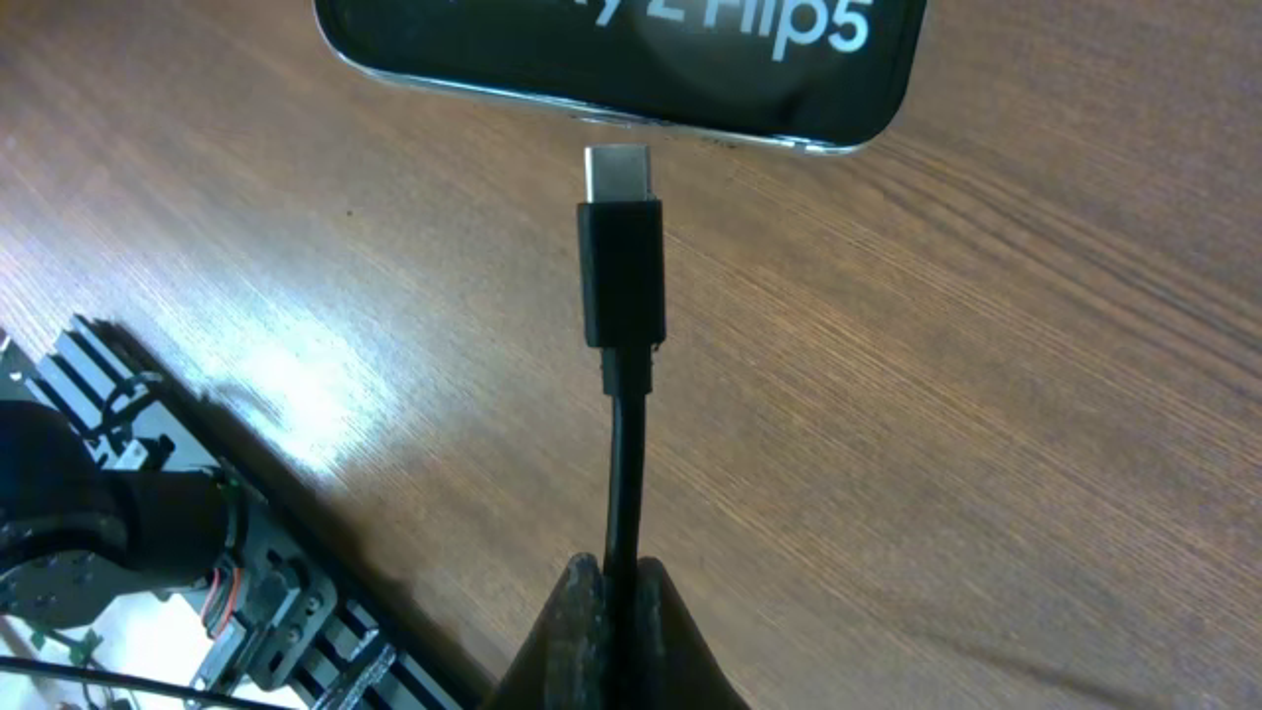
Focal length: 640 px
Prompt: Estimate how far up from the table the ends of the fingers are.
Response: I'd estimate 22.9 cm.

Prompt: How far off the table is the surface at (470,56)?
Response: Its height is 26.6 cm.

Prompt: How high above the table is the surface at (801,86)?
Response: It's 25.6 cm up.

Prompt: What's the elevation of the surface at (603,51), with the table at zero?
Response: It's 26.2 cm up.

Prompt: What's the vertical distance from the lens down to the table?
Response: The camera is at 32.5 cm.

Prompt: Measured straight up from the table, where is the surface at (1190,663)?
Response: Its height is 0.0 cm.

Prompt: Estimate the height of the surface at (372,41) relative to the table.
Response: It's 26.9 cm up.

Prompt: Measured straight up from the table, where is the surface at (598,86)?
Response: Its height is 26.1 cm.

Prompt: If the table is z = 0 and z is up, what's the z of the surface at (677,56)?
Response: It's 26.0 cm up.

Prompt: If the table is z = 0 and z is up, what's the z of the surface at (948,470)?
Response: Its height is 0.0 cm.

